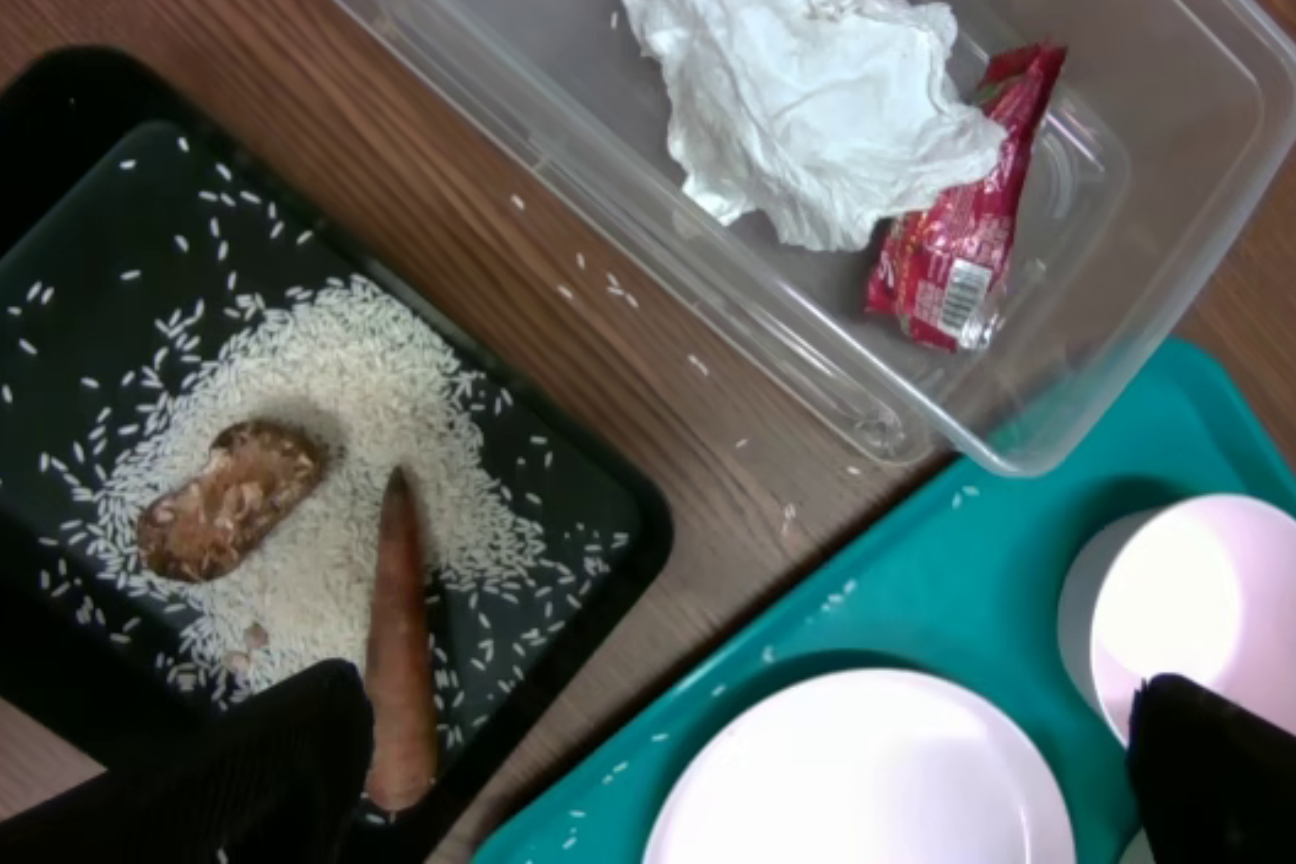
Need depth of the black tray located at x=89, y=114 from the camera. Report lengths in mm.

287

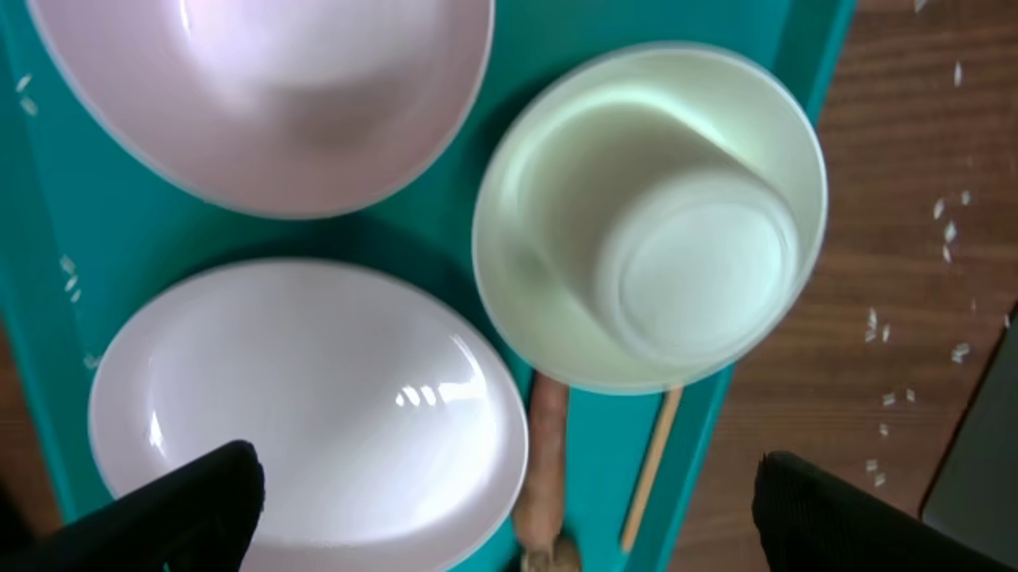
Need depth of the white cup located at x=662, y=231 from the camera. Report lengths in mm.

127

